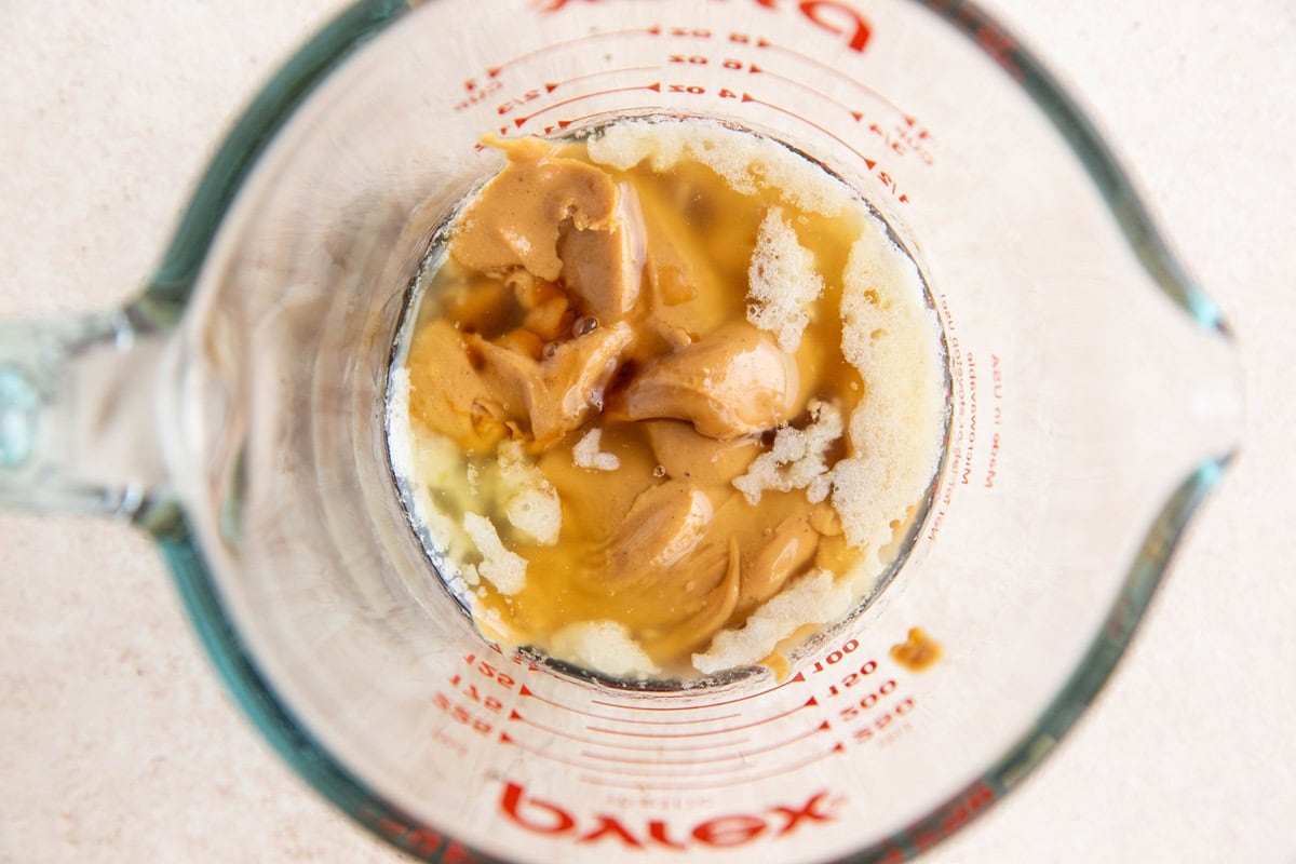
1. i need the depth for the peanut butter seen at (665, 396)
154 mm.
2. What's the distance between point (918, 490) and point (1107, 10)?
72 mm.
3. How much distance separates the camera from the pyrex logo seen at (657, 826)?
148 mm.
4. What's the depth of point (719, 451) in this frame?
157 mm.
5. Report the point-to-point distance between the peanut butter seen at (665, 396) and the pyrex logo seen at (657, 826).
49 mm.
